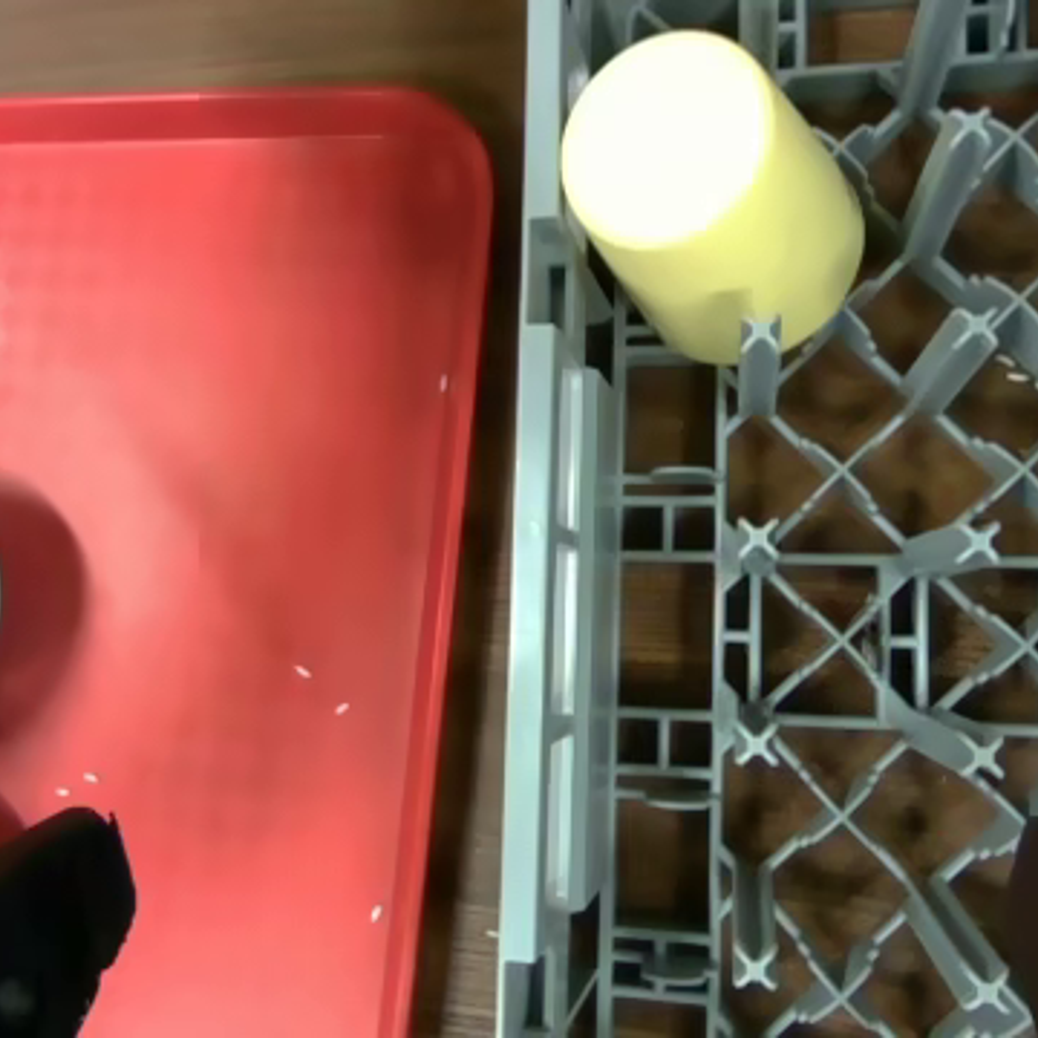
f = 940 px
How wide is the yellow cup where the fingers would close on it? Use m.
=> 0.060 m
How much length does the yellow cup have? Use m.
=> 0.098 m
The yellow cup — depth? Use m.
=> 0.233 m
